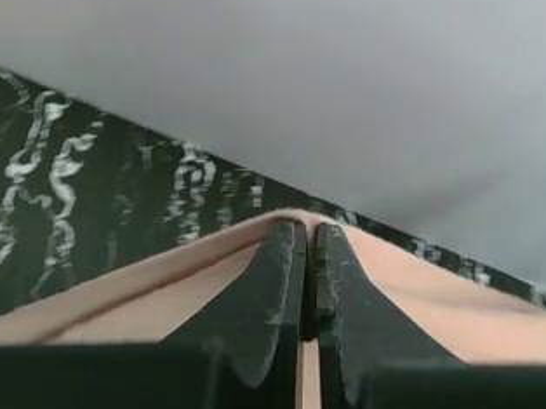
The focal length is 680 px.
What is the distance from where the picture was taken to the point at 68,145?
685 millimetres

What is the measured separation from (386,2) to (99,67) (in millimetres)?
286

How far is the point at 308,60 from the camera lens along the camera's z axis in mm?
619

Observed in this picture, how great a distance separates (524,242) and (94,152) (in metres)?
0.585

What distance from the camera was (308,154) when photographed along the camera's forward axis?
76.6 centimetres

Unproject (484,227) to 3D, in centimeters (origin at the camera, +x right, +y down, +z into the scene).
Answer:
(28.2, 3.0, 89.1)

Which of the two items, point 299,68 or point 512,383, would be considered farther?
point 299,68

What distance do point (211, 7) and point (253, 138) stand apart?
0.203 metres

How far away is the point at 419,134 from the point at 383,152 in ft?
0.173

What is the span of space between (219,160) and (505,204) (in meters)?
0.358

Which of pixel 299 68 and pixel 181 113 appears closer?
pixel 299 68

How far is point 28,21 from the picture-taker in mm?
608

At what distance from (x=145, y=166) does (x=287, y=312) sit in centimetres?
65.0

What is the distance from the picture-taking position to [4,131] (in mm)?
653

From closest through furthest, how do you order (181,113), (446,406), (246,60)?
(446,406) → (246,60) → (181,113)

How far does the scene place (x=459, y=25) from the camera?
0.561m

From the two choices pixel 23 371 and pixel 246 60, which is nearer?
pixel 23 371

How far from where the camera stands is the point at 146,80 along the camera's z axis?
2.203 feet

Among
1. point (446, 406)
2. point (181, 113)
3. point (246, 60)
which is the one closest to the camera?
point (446, 406)

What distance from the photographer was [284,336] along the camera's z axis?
0.085m

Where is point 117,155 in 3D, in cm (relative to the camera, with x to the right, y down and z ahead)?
(-16.0, -5.1, 71.1)

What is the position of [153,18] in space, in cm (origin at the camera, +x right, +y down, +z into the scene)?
(-10.3, -16.2, 58.7)

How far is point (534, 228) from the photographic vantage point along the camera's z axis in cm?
88.5
